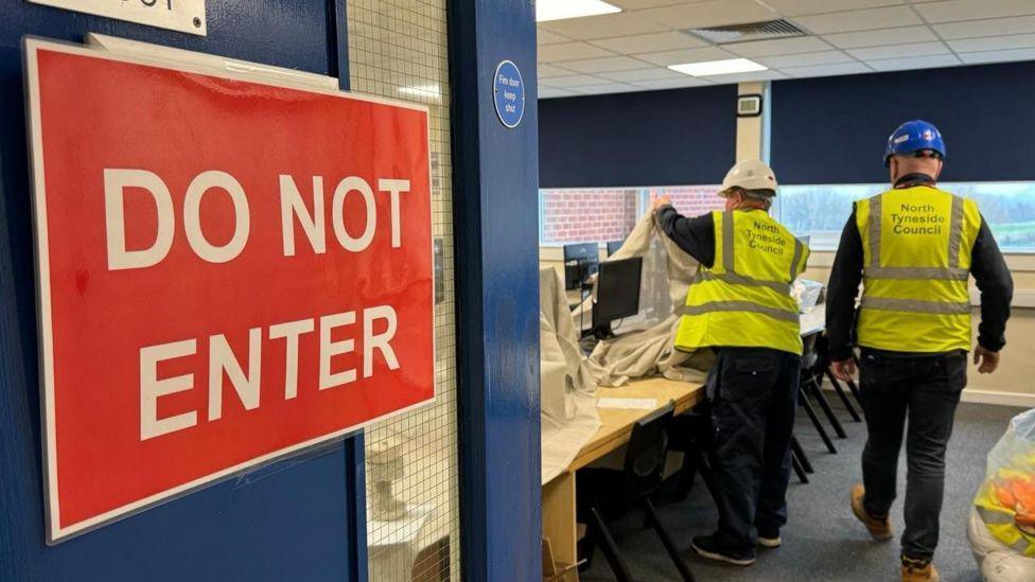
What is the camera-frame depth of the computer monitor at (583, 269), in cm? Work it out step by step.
Edge pixels: (583, 242), (583, 289)
Real size across the line of sight ~ 36.6 cm
Size in the image = 289 - 242 = 47 px
Focal length ~ 820 px
Depth = focal length * real size / size in the image = 820 * 36.6 / 47 = 638.6 cm
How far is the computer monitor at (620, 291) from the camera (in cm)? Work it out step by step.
Edge pixels: (618, 260), (612, 335)
Real size across the line of sight ~ 35.0 cm
Size in the image = sqrt((618 - 612)**2 + (335 - 260)**2) = 75 px
Depth = focal length * real size / size in the image = 820 * 35.0 / 75 = 382.7 cm
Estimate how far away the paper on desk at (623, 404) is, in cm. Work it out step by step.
Edge pixels: (597, 403), (658, 404)
Real size across the line of sight ~ 22.3 cm
Size in the image = sqrt((658 - 597)**2 + (404 - 403)**2) = 61 px
Depth = focal length * real size / size in the image = 820 * 22.3 / 61 = 299.8 cm
